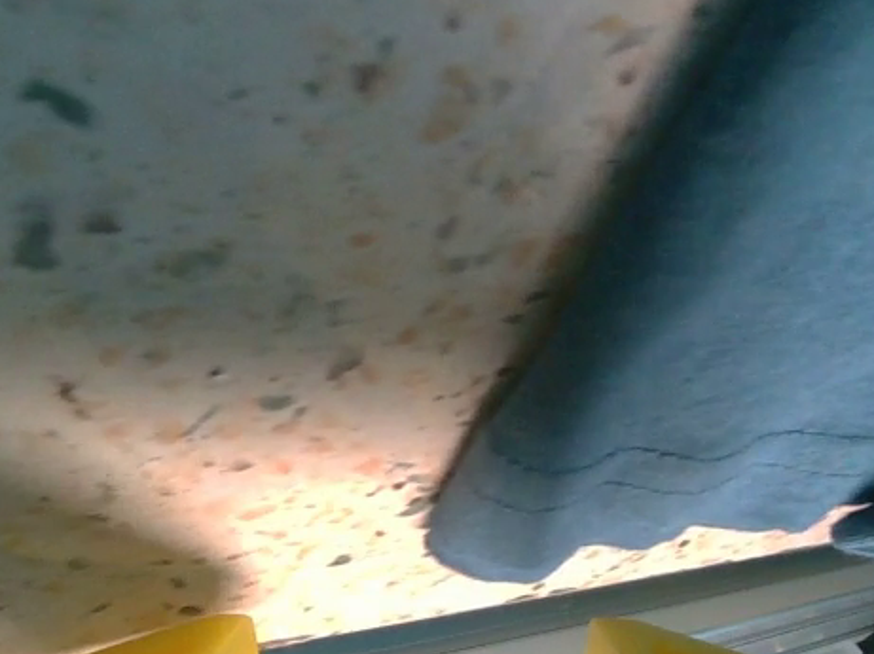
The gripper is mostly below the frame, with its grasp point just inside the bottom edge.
1. Need to align with the blue cloth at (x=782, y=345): what's my horizontal and vertical correction?
Shift 4.3 centimetres to the right and 3.7 centimetres up.
2. How far to go forward till I'm level with the blue cloth?
Around 1.4 centimetres to go.
